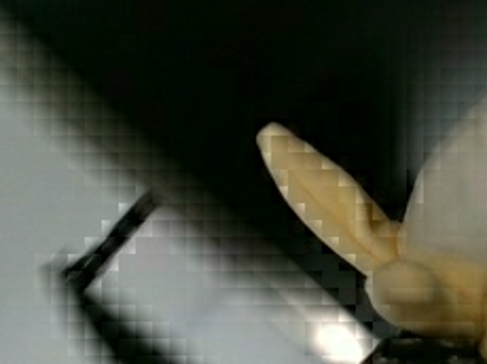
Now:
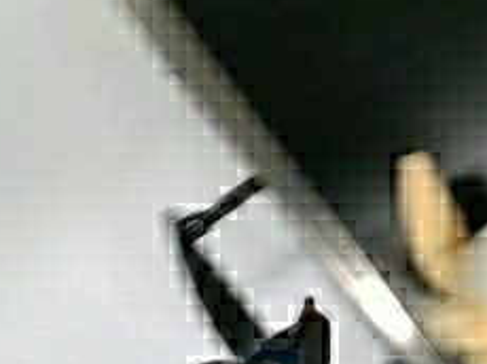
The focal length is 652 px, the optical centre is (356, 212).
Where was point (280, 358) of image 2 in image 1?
on the gripper
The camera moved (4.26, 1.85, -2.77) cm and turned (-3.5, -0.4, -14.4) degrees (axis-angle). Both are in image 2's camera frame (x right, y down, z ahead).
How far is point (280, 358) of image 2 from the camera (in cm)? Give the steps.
Same point in image 1: it moves with the camera, so can't triangulate
Depth ≈ 12.6 cm
